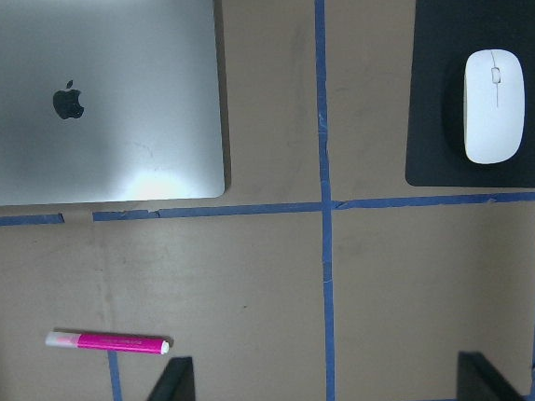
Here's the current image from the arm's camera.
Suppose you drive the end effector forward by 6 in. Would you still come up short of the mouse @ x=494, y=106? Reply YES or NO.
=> YES
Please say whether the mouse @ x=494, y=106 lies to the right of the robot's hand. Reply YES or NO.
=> YES
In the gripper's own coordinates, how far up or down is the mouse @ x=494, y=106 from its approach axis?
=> up: 5.0 in
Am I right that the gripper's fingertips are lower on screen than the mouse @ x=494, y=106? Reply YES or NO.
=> YES
